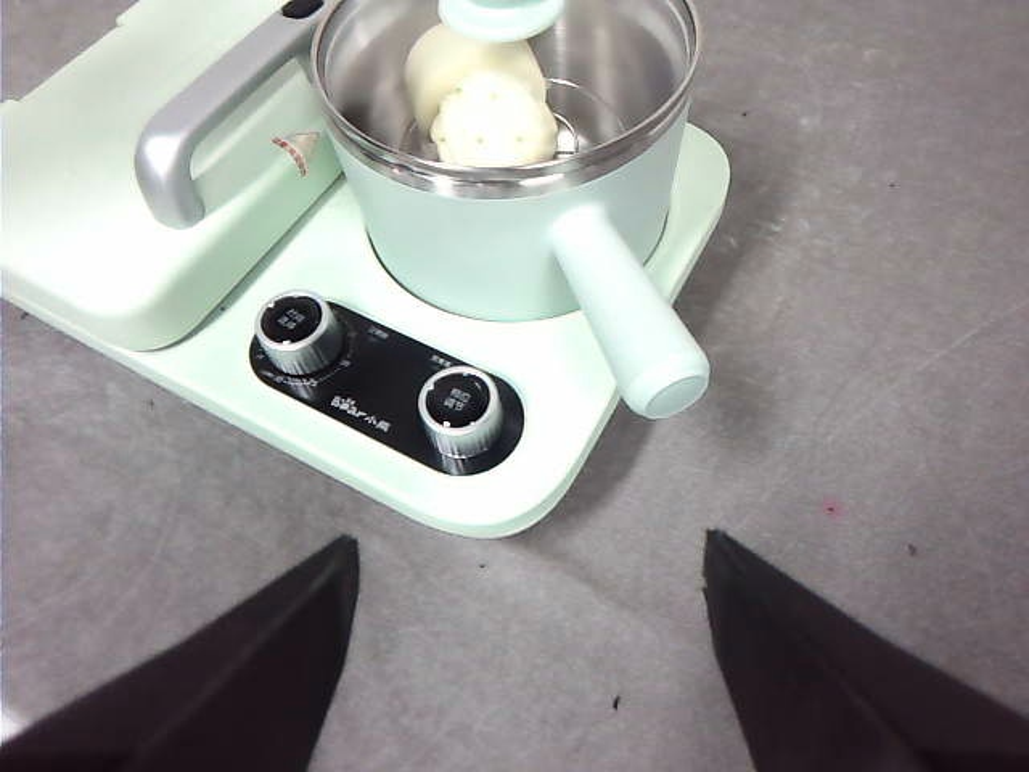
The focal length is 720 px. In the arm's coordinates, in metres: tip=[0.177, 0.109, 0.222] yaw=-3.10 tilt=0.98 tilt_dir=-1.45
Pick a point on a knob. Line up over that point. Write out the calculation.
Knob: at (459, 401)
Where the gripper would land: (581, 751)
Gap right in the image ≈ -0.042 m
Gap up in the image ≈ 0.115 m
Image right, in the arm's axes = (cos(yaw), sin(yaw)) = (cos(-3.10), sin(-3.10)) = (-0.999, -0.042)
Image up, in the arm's axes = (-sin(yaw), cos(yaw)) = (0.042, -0.999)
Move = gap right × image right + gap up × image up = -0.042 × (-0.999, -0.042) + 0.115 × (0.042, -0.999) = (0.047, -0.113) m
New position = tip + move = (0.177, 0.109) + (0.047, -0.113) = (0.224, -0.004) m
Length of the move = √(0.047² + (-0.113)²) = 0.122 m
Already lined up (within 0.02 m)? 0.122 ≥ 0.02, so no
